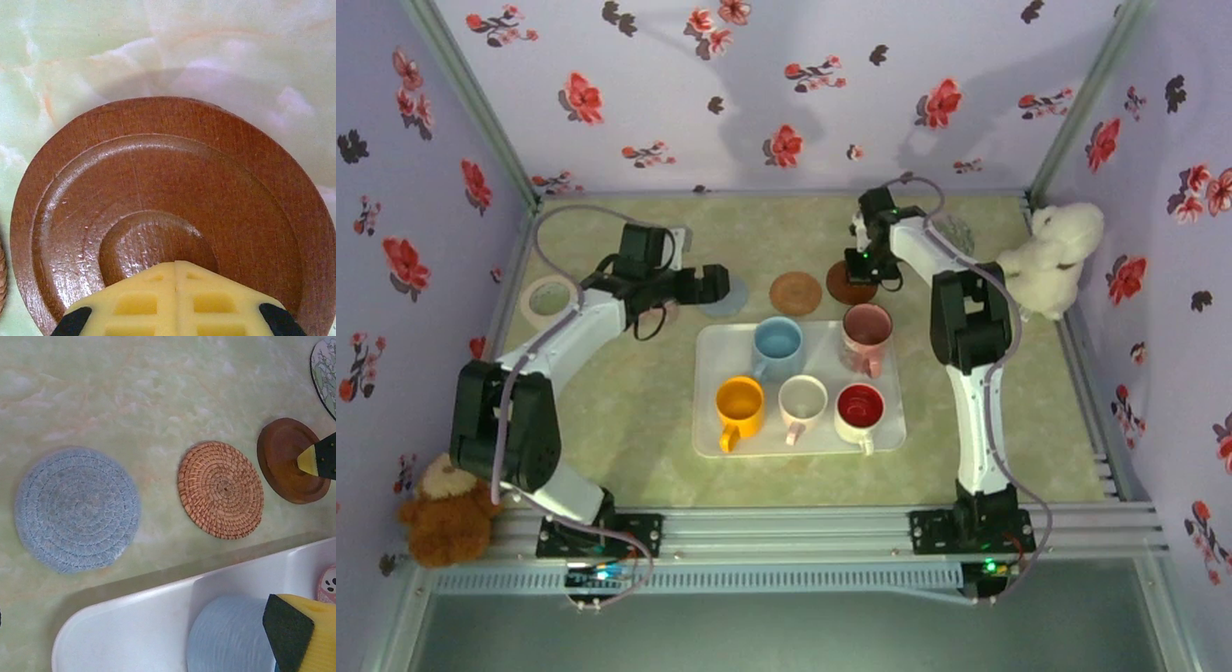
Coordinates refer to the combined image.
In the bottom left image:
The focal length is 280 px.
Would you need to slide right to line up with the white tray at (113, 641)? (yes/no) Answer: no
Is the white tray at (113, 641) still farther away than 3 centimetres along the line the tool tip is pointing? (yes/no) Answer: yes
